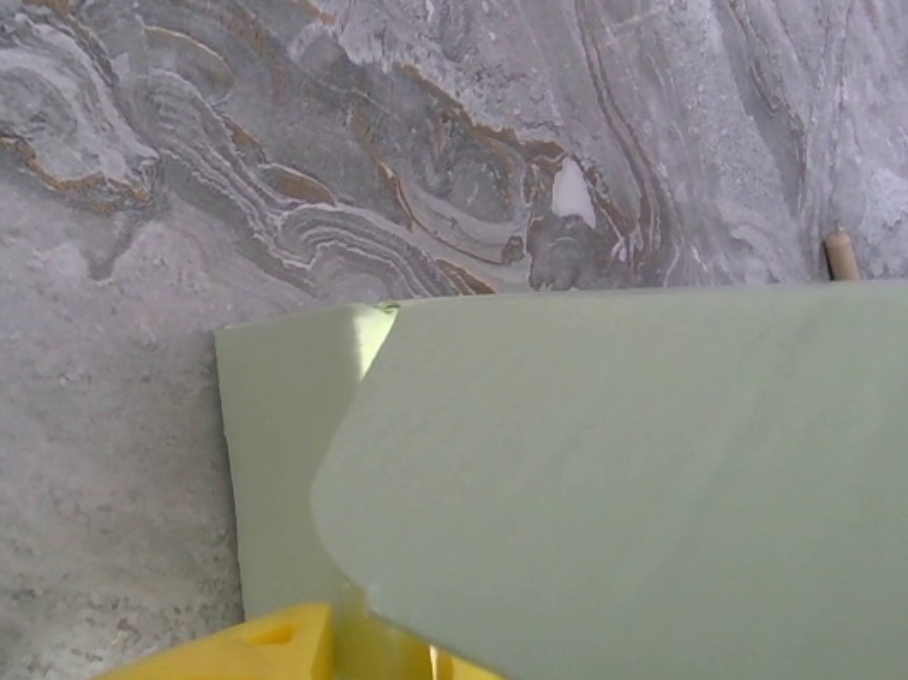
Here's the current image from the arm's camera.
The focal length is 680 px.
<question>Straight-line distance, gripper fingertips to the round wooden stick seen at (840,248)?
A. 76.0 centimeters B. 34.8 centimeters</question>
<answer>B. 34.8 centimeters</answer>
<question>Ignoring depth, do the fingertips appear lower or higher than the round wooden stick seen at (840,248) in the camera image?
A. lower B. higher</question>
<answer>A. lower</answer>
